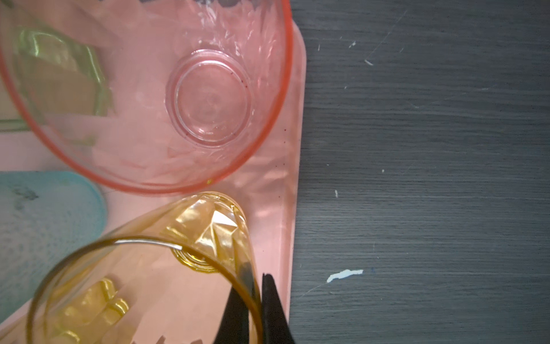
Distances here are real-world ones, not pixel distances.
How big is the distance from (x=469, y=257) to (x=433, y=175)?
85 mm

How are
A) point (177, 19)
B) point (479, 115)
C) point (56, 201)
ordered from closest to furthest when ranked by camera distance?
point (56, 201), point (177, 19), point (479, 115)

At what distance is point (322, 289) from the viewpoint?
175 mm

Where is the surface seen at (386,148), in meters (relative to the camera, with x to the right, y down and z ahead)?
(0.102, -0.019, 0.158)

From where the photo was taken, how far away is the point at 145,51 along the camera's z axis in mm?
136

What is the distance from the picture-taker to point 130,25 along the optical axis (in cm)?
13.3

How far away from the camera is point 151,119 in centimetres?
14.4

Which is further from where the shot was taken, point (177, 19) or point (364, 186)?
point (364, 186)

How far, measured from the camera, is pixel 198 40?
13.7cm

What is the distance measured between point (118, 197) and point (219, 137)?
91mm

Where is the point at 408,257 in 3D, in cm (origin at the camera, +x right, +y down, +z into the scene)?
(13.2, 7.2, 17.4)

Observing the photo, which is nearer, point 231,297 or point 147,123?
point 231,297

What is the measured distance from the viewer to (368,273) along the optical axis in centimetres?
17.5

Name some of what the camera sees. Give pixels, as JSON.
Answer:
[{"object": "short amber glass", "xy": [142, 268]}]

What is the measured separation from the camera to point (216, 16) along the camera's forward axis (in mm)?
134

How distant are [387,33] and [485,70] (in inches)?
3.37

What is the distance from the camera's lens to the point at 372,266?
0.174 m

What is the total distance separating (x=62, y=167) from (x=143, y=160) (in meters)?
0.061
